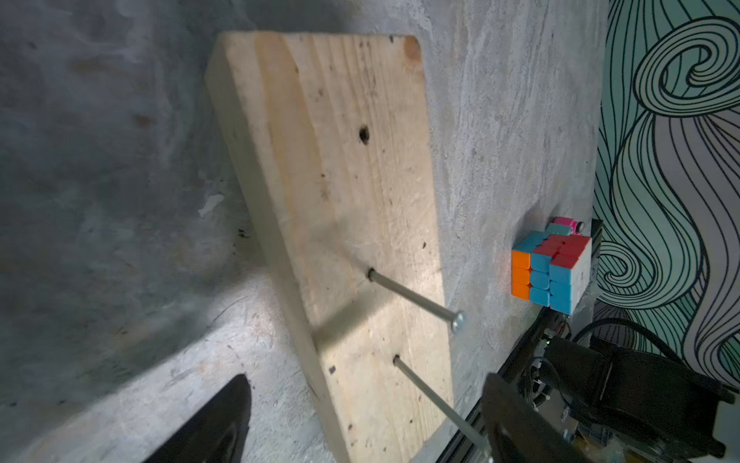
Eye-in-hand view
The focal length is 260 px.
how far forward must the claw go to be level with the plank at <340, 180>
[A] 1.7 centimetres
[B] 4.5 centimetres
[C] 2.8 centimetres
C
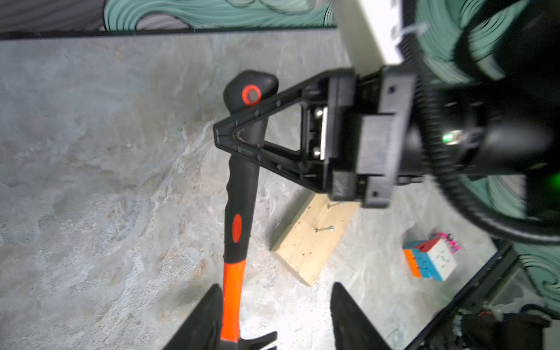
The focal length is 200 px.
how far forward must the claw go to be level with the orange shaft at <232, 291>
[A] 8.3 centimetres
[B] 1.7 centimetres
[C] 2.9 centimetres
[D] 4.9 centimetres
D
